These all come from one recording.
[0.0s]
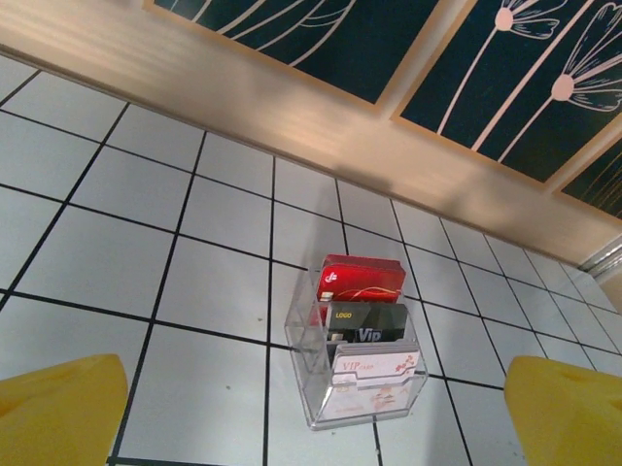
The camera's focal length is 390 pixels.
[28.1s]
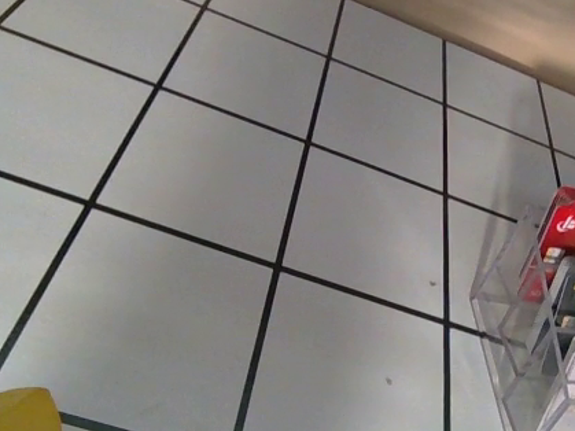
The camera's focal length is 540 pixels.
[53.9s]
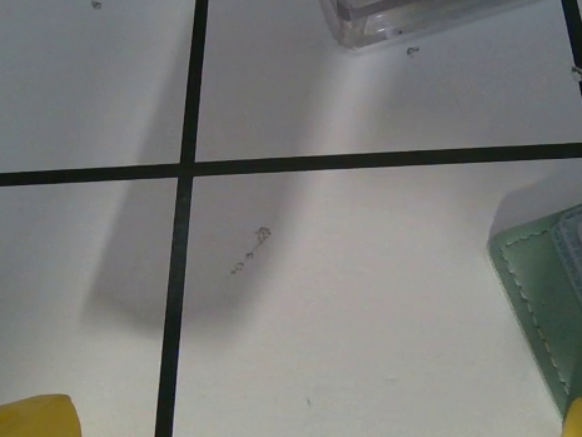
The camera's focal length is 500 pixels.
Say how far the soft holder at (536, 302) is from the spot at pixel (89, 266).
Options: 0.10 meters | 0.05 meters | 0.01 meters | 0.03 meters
0.10 meters
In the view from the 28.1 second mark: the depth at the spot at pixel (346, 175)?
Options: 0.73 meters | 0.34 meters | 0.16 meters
0.34 meters
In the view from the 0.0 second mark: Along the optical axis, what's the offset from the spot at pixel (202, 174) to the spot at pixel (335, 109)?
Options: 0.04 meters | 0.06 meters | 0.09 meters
0.09 meters
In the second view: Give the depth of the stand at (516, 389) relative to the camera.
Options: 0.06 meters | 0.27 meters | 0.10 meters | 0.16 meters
0.27 meters
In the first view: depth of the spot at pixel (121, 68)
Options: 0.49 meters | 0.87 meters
0.49 meters
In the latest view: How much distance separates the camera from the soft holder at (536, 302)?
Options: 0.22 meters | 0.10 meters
0.10 meters
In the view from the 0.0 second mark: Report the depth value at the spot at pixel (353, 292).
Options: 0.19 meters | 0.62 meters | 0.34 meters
0.34 meters
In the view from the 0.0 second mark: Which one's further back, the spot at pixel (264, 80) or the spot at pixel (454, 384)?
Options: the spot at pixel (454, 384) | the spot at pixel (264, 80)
the spot at pixel (264, 80)
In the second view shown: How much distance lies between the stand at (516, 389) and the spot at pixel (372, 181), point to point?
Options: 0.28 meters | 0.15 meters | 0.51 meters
0.15 meters
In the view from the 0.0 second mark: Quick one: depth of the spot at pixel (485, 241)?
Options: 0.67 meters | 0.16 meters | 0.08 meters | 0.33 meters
0.67 meters
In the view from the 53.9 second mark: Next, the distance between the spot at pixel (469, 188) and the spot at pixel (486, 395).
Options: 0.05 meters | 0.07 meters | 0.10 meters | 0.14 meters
0.05 meters
